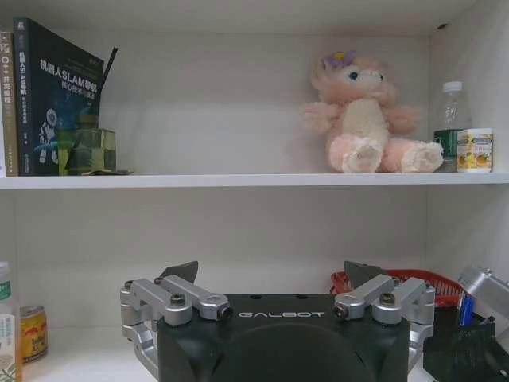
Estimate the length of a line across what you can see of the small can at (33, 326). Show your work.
True span ≈ 9.6 cm
Endpoints: (33, 306), (35, 360)
Span in the image = √((35 − 33)² + (360 − 306)²) = 54 px
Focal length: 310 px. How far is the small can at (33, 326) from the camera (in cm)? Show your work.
Depth = focal length × true span / span in the image = 310 × 9.6 / 54 = 55.1 cm
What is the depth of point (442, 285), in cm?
68.3
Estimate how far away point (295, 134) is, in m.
0.725
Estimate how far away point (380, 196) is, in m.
0.748
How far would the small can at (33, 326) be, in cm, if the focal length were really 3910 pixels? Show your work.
Depth = focal length × true span / span in the image = 3910 × 9.6 / 54 = 695.1 cm
